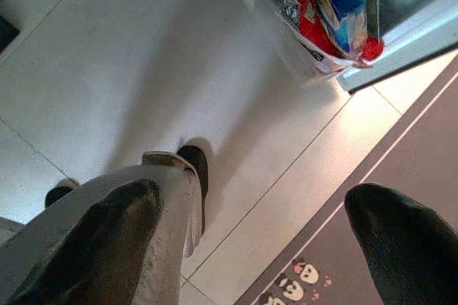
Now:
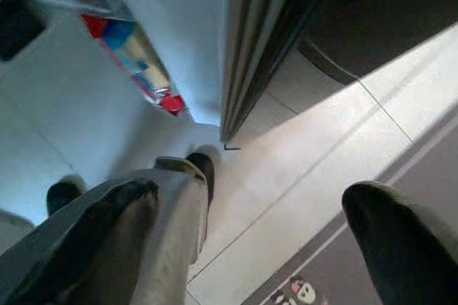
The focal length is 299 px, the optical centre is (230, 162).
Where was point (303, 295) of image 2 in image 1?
[306, 275]
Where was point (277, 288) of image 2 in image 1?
[280, 272]
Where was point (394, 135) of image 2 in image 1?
[382, 109]
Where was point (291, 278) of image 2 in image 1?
[293, 260]
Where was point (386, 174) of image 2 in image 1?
[378, 149]
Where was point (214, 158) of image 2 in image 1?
[205, 148]
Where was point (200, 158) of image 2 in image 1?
[191, 150]
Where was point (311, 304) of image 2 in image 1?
[315, 284]
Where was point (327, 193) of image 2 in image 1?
[321, 174]
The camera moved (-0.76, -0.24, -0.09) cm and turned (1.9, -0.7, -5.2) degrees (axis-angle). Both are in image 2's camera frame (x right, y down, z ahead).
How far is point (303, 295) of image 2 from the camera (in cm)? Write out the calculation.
Same point in image 1: (306, 275)
Lens distortion: small
Corrected for the turn = (306, 275) rotated by (-1.9, 0.7, 5.2) degrees = (300, 294)
Parallax in x = 300 - 303 = -3 px, too small to triangulate
Depth: about 63.3 cm
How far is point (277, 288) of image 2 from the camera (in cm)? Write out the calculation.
Same point in image 1: (280, 272)
Lens distortion: small
Corrected for the turn = (280, 272) rotated by (-1.9, 0.7, 5.2) degrees = (274, 288)
Parallax in x = 274 - 277 = -3 px, too small to triangulate
Depth: about 63.5 cm
